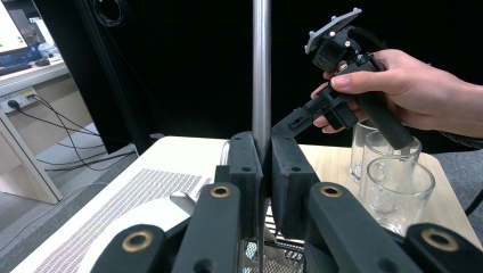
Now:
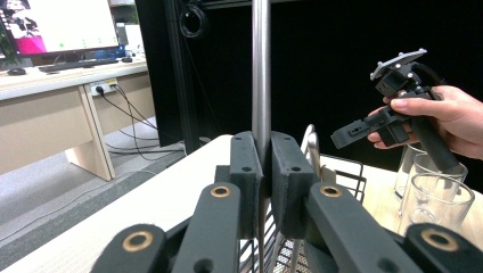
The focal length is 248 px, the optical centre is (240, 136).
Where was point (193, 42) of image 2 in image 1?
[117, 32]
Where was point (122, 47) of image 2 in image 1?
[34, 47]
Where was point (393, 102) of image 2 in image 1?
[334, 82]
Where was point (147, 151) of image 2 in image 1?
[95, 161]
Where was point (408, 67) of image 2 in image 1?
[344, 34]
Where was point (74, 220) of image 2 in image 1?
[19, 259]
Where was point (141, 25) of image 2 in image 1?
[45, 18]
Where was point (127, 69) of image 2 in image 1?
[44, 74]
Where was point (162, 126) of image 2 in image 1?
[104, 132]
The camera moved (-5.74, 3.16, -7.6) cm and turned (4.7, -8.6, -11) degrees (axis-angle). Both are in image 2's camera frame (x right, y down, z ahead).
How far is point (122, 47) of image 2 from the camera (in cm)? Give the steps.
Match in image 1: (34, 47)
Lens distortion: small
Corrected for the turn = (34, 47) rotated by (-4.7, 8.6, 11) degrees = (110, 47)
Parallax in x = 110 - 122 = -12 px
Pixels from centre = 110 - 240 = -130 px
Depth = (focal length * move right - pixels from centre * move ahead) / parallax = (248 * (-5.74) - (-130) * (-7.6)) / (-12) = (-1423.52 - 988) / (-12) = -2411.52 / (-12) = 201.0 cm
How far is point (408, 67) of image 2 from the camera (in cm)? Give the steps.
Match in image 1: (344, 34)
Lens distortion: small
Corrected for the turn = (344, 34) rotated by (-4.7, 8.6, 11) degrees = (404, 76)
Parallax in y = 76 - 67 = 9 px, too small to triangulate
Depth by eye ~ 32.8 cm
